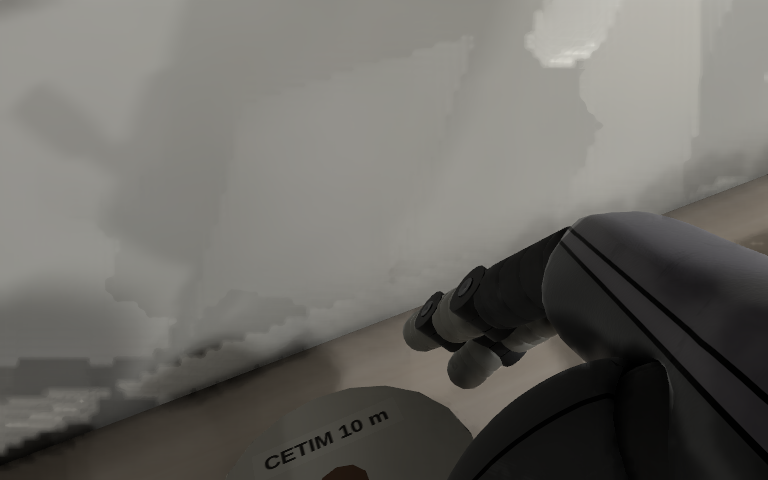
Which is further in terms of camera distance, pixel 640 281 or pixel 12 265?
pixel 12 265

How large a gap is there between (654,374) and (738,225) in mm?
304

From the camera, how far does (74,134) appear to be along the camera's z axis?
249 mm

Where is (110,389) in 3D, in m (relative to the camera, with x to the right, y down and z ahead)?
(-0.142, 0.078, 0.306)

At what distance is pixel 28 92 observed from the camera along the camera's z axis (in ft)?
0.780

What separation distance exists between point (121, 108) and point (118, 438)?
169mm

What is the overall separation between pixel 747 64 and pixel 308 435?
0.309 metres

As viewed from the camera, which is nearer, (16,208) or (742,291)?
(742,291)

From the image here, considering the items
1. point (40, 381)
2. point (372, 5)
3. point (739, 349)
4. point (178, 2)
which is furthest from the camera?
point (40, 381)

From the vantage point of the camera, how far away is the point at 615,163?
331 millimetres

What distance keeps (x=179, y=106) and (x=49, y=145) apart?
5.6 centimetres

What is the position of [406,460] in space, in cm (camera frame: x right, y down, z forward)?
(0.6, 6.3, 16.9)

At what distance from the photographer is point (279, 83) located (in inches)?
10.34

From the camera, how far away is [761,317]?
0.063 metres

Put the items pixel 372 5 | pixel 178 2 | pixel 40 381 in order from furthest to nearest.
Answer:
pixel 40 381
pixel 372 5
pixel 178 2

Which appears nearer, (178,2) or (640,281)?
(640,281)

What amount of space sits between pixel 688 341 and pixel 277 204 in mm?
237

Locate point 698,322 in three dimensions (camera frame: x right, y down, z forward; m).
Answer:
(0.037, 0.010, 0.070)

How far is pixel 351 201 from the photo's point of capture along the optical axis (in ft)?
0.975

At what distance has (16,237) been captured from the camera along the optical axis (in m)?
0.261

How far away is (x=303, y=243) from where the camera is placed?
11.81 inches

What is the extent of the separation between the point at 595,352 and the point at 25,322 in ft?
0.902

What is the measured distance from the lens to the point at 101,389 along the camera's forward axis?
305 mm
